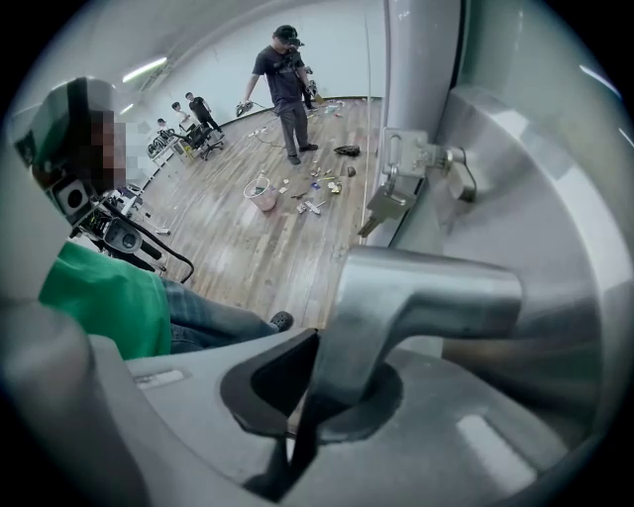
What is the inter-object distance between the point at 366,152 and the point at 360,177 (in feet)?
1.709

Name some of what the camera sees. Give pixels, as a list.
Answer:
- door handle (436, 288)

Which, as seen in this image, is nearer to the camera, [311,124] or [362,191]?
[362,191]

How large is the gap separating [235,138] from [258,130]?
23.80 inches

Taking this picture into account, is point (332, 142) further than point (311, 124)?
No

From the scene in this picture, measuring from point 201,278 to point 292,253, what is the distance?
3.325 ft

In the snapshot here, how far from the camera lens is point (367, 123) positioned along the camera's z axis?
1.992 m

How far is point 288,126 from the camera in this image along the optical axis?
4.894ft

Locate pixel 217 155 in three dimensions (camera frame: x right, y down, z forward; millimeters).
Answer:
(-2125, -2057, 2411)

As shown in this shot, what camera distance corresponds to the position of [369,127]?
192.7 centimetres

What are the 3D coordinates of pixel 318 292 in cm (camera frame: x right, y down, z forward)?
(-1.3, 26.8, 105.6)

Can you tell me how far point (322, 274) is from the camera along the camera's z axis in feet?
3.624

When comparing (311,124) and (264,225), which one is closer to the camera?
(264,225)

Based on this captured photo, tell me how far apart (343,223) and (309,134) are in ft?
6.236

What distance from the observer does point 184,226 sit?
1.685 meters

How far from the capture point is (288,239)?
1277mm

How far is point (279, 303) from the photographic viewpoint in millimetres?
1068

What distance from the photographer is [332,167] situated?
158.3 cm
